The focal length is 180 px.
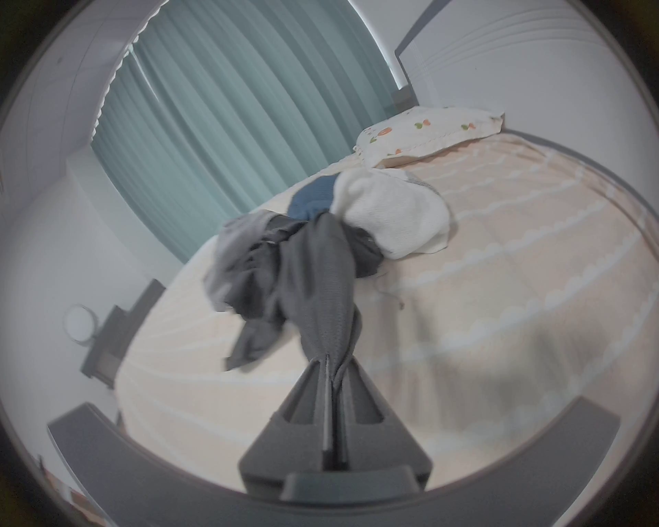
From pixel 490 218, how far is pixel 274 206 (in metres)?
0.932

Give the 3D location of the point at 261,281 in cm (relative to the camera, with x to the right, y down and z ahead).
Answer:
(-10.1, 2.6, 25.5)

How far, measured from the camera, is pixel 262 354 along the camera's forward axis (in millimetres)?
211

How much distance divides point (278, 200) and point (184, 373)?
954mm

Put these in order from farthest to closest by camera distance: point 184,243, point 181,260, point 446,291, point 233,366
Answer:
point 181,260
point 184,243
point 233,366
point 446,291

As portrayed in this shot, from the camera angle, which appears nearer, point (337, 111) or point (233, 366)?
point (233, 366)

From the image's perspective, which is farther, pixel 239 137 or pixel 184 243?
pixel 184 243

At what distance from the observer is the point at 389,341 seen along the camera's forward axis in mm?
155

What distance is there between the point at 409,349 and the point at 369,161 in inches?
18.55

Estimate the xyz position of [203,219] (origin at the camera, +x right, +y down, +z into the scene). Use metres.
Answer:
(-1.427, -0.503, 1.725)

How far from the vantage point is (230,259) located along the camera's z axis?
305 millimetres

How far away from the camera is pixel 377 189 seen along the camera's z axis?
19.6cm

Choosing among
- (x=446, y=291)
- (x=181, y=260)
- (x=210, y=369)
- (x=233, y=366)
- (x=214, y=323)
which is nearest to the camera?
(x=446, y=291)

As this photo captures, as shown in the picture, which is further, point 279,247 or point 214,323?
point 214,323

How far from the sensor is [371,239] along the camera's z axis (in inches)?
8.63

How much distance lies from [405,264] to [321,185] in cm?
18.4

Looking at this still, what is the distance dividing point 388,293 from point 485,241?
5.28 inches

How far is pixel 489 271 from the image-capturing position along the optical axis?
0.466 ft

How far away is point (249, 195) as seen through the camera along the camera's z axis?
1.513 m

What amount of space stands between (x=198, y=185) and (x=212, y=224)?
1.518 feet

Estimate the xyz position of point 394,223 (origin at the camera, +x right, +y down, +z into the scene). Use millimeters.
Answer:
(77, -47, 198)

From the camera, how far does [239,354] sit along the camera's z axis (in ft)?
0.678

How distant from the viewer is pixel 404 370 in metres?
0.130
